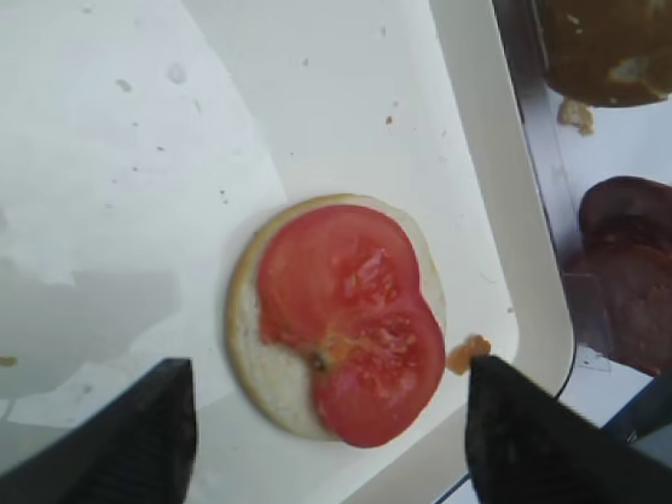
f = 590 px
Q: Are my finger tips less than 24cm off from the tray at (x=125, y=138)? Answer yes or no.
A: yes
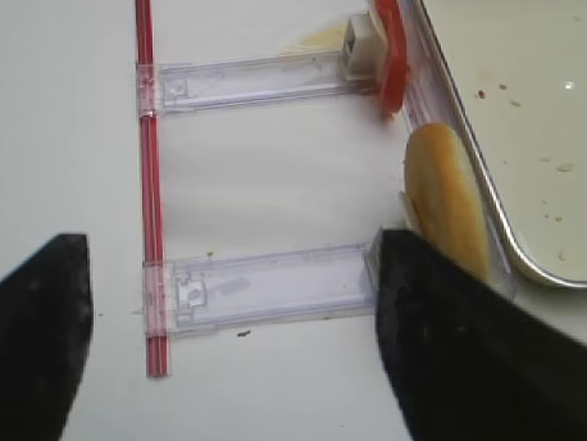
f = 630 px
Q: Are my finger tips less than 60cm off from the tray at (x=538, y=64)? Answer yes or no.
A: yes
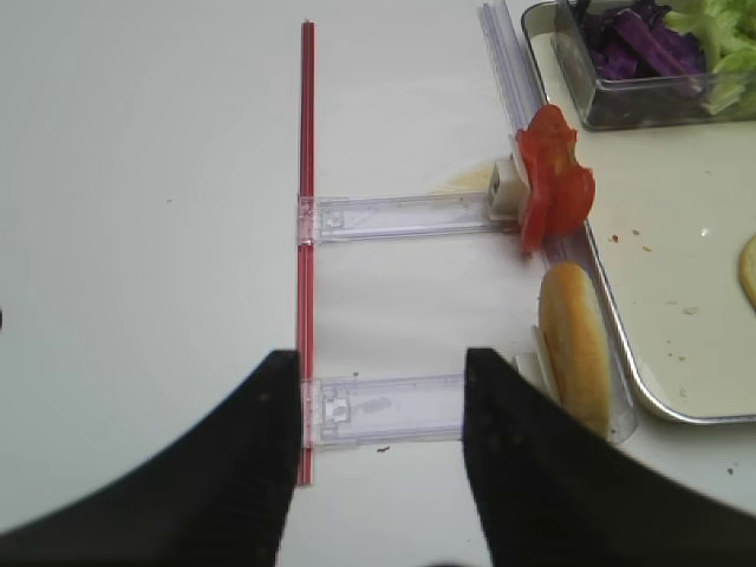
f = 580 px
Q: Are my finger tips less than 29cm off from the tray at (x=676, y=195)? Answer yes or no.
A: no
